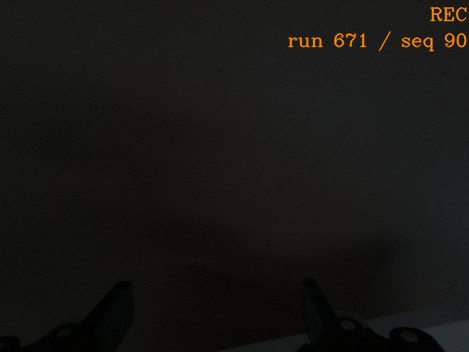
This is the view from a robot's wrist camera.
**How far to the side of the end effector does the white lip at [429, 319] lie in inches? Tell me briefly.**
For the white lip at [429, 319]: 5.7 inches to the right.

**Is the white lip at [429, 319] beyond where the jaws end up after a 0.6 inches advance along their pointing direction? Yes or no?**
Yes.

